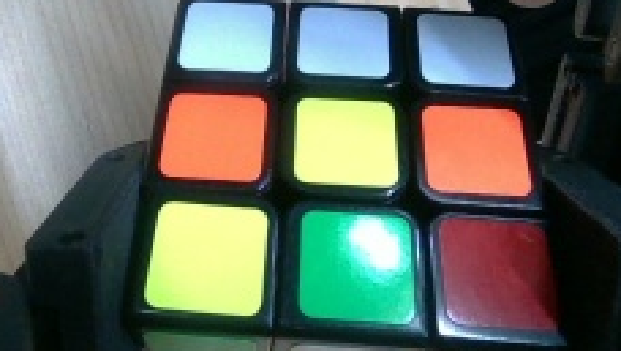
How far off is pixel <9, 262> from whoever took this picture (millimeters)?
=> 129 millimeters
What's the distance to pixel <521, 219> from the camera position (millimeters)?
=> 75 millimeters
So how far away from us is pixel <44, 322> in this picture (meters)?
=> 0.060 meters
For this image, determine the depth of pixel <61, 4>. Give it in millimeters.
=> 165 millimeters
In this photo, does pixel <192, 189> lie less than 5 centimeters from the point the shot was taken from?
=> no
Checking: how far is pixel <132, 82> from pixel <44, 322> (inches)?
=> 5.0 inches
